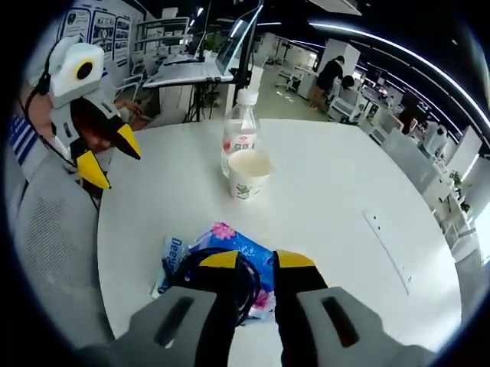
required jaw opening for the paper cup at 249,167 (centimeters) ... 6.1
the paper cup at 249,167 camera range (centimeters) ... 26.2
